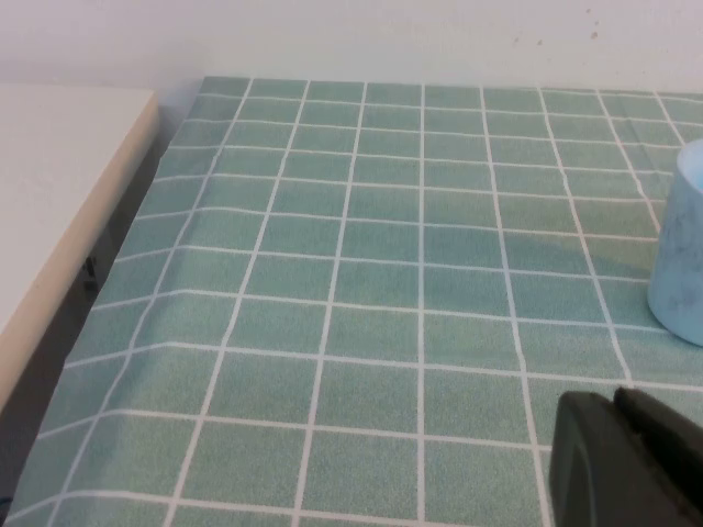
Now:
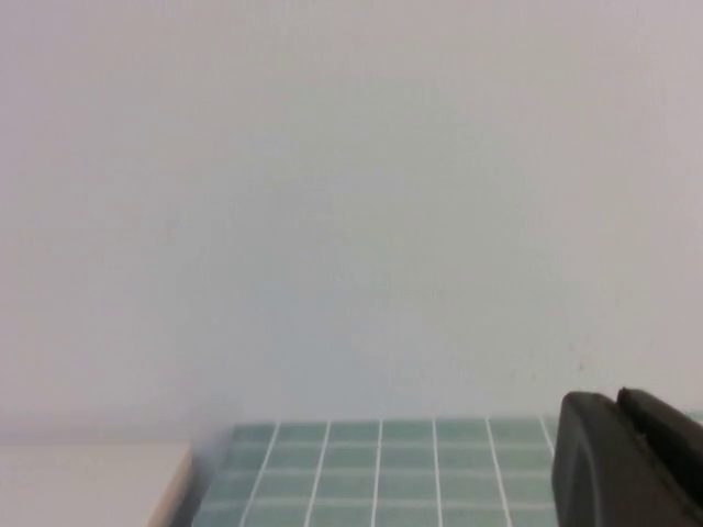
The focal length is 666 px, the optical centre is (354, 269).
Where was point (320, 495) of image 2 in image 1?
[296, 146]
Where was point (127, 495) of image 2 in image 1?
[88, 133]
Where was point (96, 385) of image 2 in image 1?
[43, 16]
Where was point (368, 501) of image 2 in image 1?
[347, 153]
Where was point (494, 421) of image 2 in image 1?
[489, 89]
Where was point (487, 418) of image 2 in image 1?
[481, 87]
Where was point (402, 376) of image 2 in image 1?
[394, 28]
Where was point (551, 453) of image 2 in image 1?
[546, 121]
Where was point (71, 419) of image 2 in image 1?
[21, 56]
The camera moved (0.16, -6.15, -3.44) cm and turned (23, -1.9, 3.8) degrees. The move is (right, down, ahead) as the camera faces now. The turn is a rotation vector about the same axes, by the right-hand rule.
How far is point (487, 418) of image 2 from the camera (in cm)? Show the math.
Same point in image 1: (481, 87)
Lens distortion: small
Corrected for the turn = (481, 87) rotated by (-23, 1.9, -3.8) degrees = (497, 350)
Parallax in y = 350 - 418 = -68 px
Pixels from centre = 350 - 269 = 81 px
Depth = (focal length · move down - pixels from centre · move ahead) / parallax = (666 · (-6.15) - 81 · (-3.44)) / (-68) = (-4095.9 - (-278.64)) / (-68) = -3817.26 / (-68) = 56.1 cm
